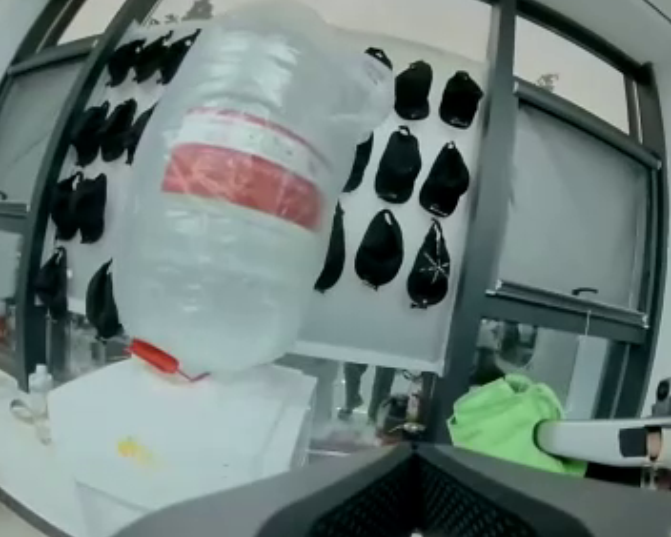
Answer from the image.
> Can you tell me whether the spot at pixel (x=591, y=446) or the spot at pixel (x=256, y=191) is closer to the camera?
the spot at pixel (x=591, y=446)
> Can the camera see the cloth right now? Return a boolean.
true
